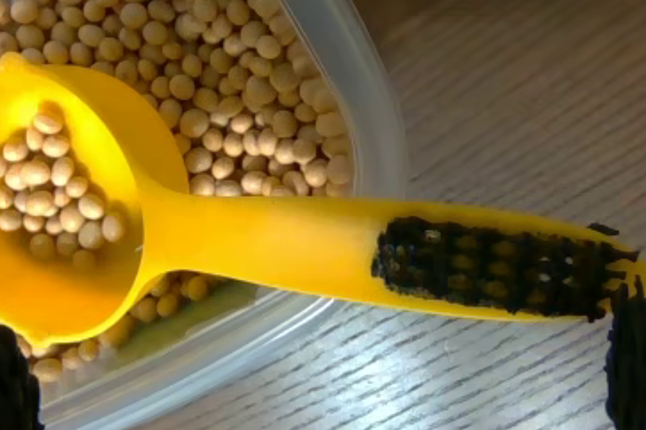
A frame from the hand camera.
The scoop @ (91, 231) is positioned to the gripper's left.
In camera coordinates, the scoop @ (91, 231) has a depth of 0.152 metres.
